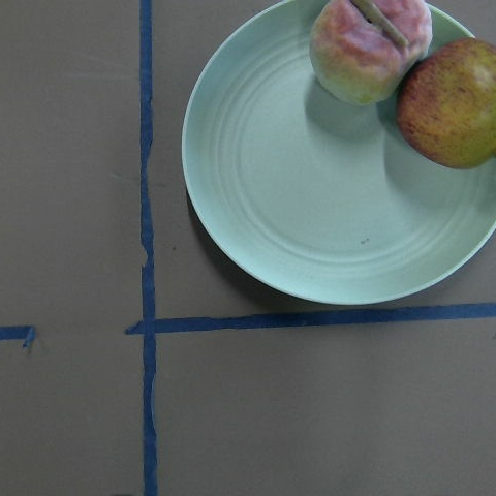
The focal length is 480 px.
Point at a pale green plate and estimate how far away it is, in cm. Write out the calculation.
Pixel: (310, 190)
Edge pixels: (205, 66), (445, 277)
Apparent size = √((445 - 205)² + (277 - 66)²) = 320 px
Physical size ≈ 22.1 cm
Distance = focal length × physical size / apparent size = 480 × 22.1 / 320 = 33.1 cm
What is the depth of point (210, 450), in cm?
34.1
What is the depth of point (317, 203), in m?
0.349
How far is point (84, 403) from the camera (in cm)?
35.5
